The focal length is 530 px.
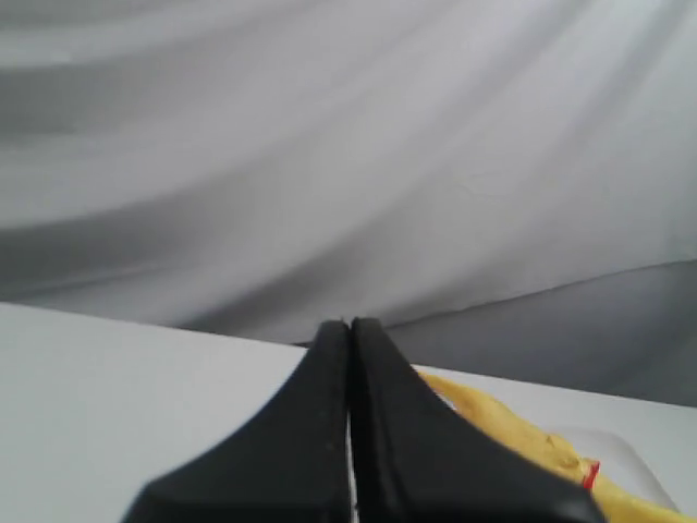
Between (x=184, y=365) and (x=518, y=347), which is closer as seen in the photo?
(x=184, y=365)

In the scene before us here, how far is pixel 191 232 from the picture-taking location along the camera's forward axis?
35.19 inches

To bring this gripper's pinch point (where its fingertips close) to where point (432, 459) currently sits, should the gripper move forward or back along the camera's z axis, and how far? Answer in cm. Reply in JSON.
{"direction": "back", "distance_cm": 5.6}

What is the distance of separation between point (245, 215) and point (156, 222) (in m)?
0.150

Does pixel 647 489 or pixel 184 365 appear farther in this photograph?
pixel 184 365

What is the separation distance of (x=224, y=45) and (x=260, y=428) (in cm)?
83.8

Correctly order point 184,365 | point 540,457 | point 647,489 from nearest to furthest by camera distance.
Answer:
point 540,457 < point 647,489 < point 184,365

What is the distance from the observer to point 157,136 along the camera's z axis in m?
0.858

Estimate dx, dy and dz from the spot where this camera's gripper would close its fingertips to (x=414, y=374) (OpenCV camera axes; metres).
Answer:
(0.010, -0.009, -0.030)

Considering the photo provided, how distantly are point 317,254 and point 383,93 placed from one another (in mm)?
279

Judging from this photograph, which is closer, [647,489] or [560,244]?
[647,489]

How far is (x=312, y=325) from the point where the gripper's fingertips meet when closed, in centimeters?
82.5

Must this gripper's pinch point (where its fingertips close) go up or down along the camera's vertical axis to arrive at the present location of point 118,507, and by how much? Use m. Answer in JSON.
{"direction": "down", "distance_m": 0.178}

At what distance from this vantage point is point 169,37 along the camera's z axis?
83.0 cm

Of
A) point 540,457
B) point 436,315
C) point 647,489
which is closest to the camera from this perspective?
point 540,457

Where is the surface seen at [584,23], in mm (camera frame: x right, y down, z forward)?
(346, -312, 790)

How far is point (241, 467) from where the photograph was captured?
0.061 m

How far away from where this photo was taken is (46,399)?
0.538m

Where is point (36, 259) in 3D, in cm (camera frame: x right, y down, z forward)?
(-53.0, 3.9, 92.5)

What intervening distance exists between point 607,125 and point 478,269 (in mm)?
288

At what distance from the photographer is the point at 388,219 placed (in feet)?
2.839

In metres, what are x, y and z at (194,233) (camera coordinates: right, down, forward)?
(-0.254, -0.006, 0.894)

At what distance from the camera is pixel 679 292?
86.0 centimetres

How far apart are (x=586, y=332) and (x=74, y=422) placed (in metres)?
0.758

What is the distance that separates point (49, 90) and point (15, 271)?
31.8cm

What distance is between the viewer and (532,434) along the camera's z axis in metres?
0.454

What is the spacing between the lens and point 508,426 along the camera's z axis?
45.9 centimetres
